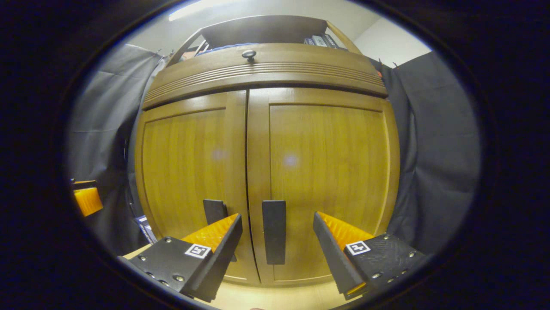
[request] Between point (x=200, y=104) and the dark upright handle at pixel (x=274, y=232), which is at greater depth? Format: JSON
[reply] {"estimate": "point (x=200, y=104)"}
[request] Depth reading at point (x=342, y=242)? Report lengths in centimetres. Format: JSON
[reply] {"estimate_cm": 7.9}
